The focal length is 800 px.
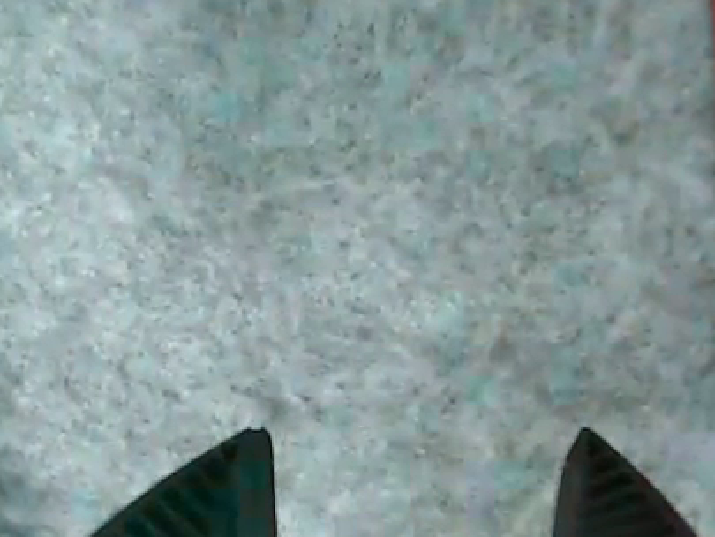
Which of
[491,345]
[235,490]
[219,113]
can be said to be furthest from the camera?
[491,345]

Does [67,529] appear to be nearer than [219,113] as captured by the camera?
No

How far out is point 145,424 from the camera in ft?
0.511

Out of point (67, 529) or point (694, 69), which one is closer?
point (694, 69)

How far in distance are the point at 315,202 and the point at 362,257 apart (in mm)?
13

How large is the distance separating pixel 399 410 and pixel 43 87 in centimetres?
8.8

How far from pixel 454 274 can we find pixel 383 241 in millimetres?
15

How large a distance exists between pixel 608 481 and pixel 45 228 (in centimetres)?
10.1

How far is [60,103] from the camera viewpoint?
131mm

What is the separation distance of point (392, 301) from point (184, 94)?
2.05 inches

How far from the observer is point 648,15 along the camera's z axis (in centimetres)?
13.2

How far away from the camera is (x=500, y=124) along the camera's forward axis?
0.450 ft

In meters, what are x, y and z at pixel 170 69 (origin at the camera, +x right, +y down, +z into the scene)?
(-0.030, -0.032, 0.130)

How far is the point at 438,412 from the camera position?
0.159 metres

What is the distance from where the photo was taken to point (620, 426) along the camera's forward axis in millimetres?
163

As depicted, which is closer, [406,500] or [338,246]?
[338,246]

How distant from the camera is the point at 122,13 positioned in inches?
4.96

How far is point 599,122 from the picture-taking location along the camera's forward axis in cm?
13.8

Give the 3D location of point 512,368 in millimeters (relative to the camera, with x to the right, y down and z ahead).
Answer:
(30, 20, 156)

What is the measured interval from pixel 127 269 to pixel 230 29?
0.046 m

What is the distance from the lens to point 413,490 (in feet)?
0.546

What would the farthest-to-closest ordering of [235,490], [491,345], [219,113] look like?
[491,345]
[219,113]
[235,490]

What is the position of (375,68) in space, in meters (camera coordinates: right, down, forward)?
(0.003, -0.032, 0.132)
